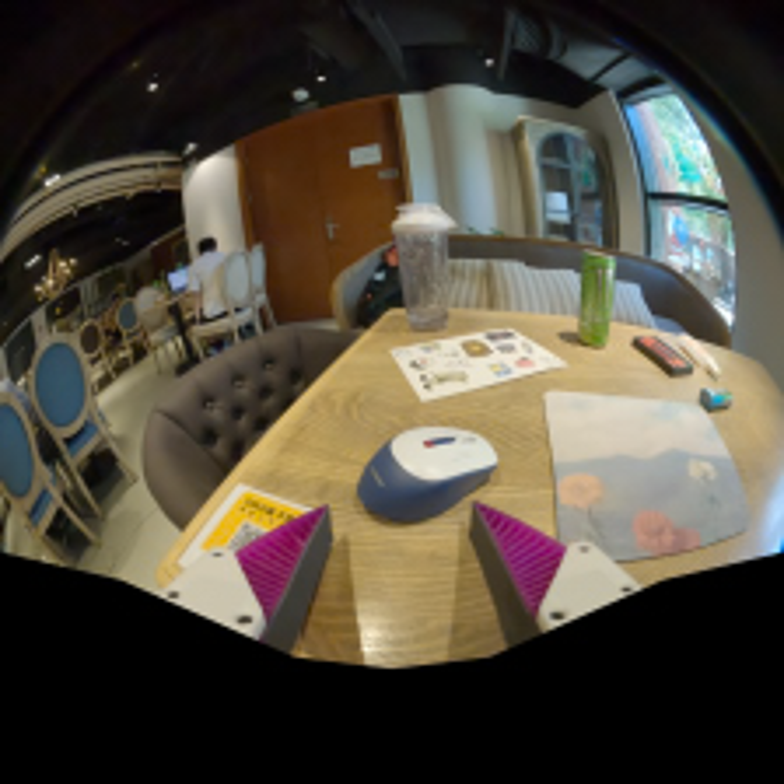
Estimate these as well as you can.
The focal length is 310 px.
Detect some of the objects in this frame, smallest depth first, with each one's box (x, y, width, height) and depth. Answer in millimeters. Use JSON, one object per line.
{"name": "blue and white computer mouse", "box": [357, 427, 140, 95], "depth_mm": 205}
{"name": "yellow and white card", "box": [178, 483, 134, 84], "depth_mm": 223}
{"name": "green can", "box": [578, 248, 38, 98], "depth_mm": 354}
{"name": "white sticker sheet", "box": [392, 329, 175, 73], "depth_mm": 411}
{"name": "clear plastic bottle", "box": [392, 203, 63, 129], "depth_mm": 423}
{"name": "brown tufted leather chair", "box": [144, 326, 213, 202], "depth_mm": 558}
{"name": "striped cushion", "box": [490, 262, 164, 67], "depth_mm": 1147}
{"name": "striped cushion", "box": [448, 259, 42, 49], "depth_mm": 1292}

